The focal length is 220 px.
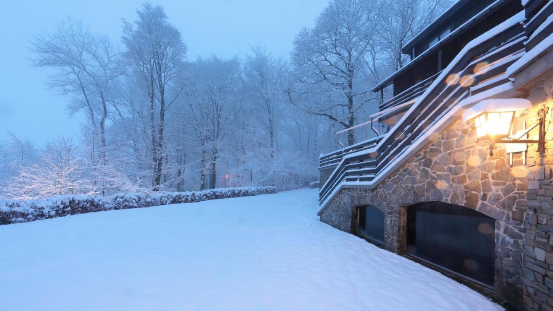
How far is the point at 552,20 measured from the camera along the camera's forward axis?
8.20 feet

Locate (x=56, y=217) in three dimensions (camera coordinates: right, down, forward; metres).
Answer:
(-8.90, 2.53, 8.91)

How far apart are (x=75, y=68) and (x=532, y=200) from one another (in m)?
24.8

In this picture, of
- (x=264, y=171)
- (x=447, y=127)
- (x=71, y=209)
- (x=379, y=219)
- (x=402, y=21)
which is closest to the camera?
(x=447, y=127)

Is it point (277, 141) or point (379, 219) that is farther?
point (277, 141)

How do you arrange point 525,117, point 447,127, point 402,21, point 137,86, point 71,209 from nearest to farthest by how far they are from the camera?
1. point 525,117
2. point 447,127
3. point 71,209
4. point 402,21
5. point 137,86

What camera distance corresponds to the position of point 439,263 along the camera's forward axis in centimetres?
482

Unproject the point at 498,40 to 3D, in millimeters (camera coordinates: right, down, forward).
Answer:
(3727, -1935, 3693)

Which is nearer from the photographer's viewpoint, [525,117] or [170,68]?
[525,117]

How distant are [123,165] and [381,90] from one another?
57.7 ft

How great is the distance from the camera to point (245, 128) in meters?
25.4

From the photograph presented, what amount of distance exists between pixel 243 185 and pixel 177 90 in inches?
445

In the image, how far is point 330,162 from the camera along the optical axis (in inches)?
583

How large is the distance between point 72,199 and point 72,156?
427cm

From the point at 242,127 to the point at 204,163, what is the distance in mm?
6625

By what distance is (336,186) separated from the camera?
8344mm

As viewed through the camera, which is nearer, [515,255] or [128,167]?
[515,255]

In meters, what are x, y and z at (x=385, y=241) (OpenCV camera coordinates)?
(2.85, 2.26, 5.77)

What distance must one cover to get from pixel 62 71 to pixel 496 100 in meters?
24.5

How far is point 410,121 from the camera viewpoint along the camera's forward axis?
5.49 m

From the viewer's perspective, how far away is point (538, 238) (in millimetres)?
2865

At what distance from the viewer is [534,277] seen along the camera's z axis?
2896 mm

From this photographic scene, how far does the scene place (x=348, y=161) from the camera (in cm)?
782
